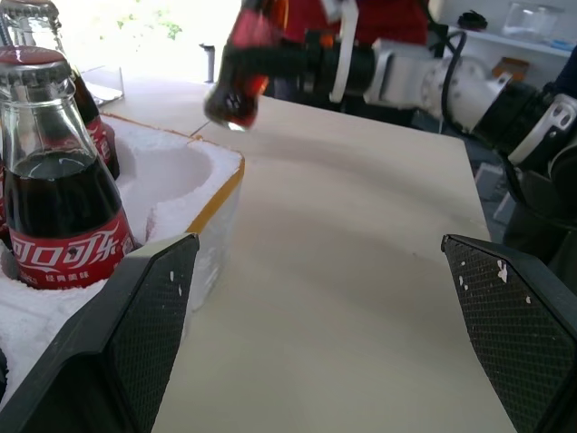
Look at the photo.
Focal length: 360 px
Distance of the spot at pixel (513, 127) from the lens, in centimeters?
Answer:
Somewhere near 31.3 cm.
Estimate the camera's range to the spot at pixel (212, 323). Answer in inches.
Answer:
It's roughly 10.6 in from the lens.
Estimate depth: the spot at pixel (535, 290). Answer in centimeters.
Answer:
It's about 6.7 cm away.
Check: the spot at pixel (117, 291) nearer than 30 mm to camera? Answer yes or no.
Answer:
No.
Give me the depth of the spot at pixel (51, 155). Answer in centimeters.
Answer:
Depth: 15.0 cm.
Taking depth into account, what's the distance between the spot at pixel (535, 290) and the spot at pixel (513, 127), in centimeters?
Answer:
Straight line: 30.4 cm.
